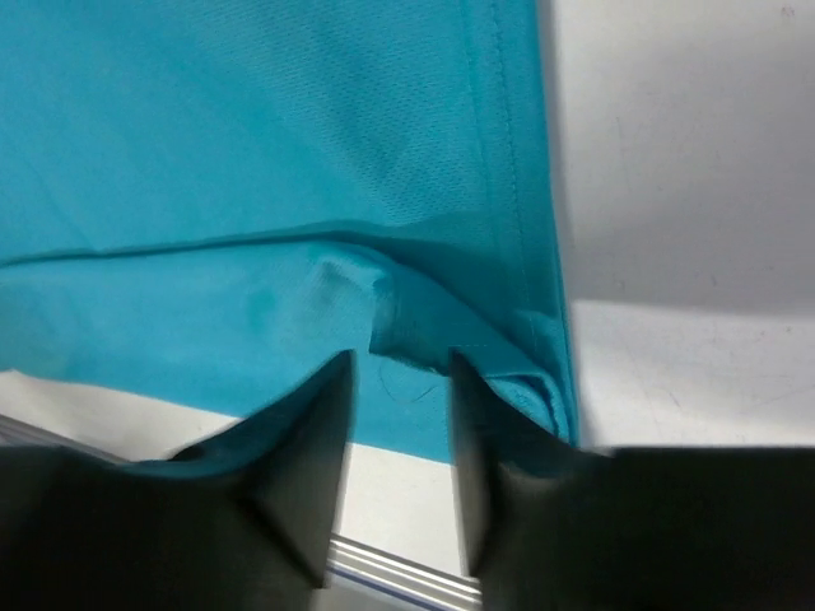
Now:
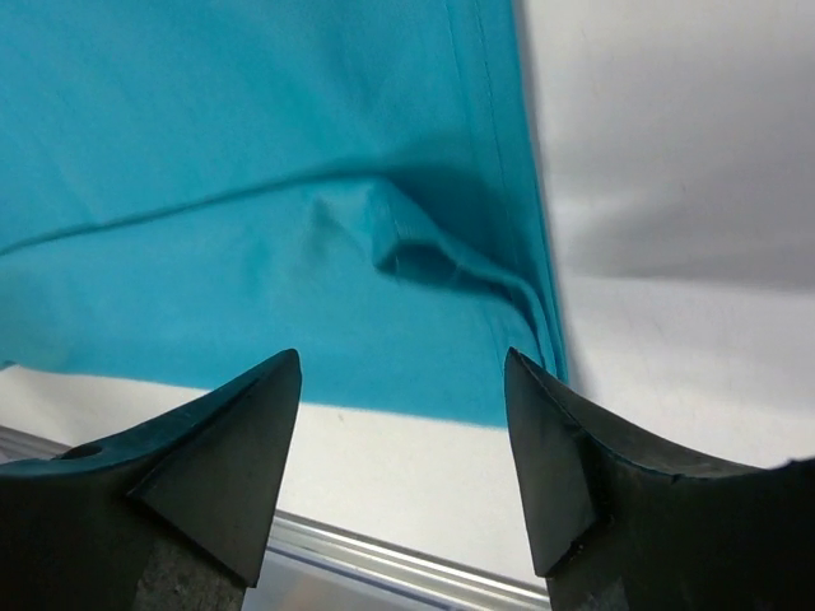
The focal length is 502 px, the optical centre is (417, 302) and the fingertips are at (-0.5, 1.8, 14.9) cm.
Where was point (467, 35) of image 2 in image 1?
[492, 117]
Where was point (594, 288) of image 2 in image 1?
[610, 354]
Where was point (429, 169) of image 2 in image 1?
[445, 241]
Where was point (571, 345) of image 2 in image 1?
[583, 407]
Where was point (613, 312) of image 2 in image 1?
[629, 381]
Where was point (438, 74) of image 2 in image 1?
[459, 152]
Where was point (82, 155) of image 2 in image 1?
[78, 186]
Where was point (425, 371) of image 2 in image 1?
[435, 419]
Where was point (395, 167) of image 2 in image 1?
[408, 236]
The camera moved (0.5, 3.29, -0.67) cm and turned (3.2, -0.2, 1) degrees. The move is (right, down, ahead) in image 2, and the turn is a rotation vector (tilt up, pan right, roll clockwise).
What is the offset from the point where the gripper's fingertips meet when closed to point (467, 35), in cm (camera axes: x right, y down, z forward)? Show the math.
In image 1: (492, 117)
Lens distortion: small
With the camera's turn undone = (492, 117) rotated by (-3.2, 0.2, -1) degrees = (489, 147)
Disparity in y = 147 - 35 = 112 px
Pixels from centre = 147 - 302 = -155 px
Depth = (focal length * move down - pixels from centre * move ahead) / disparity = (502 * 3.29 - (-155) * (-0.67)) / 112 = (1651.58 - 103.85) / 112 = 1547.73 / 112 = 13.8 cm
Right of the camera = (x - centre x) * depth / focal length = (467 - 417) * 13.8 / 502 = 1.4 cm
Down from the camera = (y - centre y) * depth / focal length = (35 - 302) * 13.8 / 502 = -7.3 cm
From the fingertips = (right, down, depth) - fingertips = (1.4, -7.3, 13.8) - (-0.5, 1.8, 14.9) = (1.9, -9.1, -1.1) cm
Between the fingers? no
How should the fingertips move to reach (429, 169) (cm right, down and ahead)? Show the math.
In image 1: (445, 241)
Lens distortion: small
With the camera's turn undone = (445, 241) rotated by (-3.2, 0.2, -1) degrees = (446, 269)
Disparity in y = 269 - 169 = 100 px
Pixels from centre = 269 - 302 = -33 px
Depth = (focal length * move down - pixels from centre * move ahead) / disparity = (502 * 3.29 - (-33) * (-0.67)) / 100 = (1651.58 - 22.11) / 100 = 1629.47 / 100 = 16.3 cm
Right of the camera = (x - centre x) * depth / focal length = (429 - 417) * 16.3 / 502 = 0.4 cm
Down from the camera = (y - centre y) * depth / focal length = (169 - 302) * 16.3 / 502 = -4.3 cm
From the fingertips = (right, down, depth) - fingertips = (0.4, -4.3, 16.3) - (-0.5, 1.8, 14.9) = (0.9, -6.1, 1.4) cm
Between the fingers? no
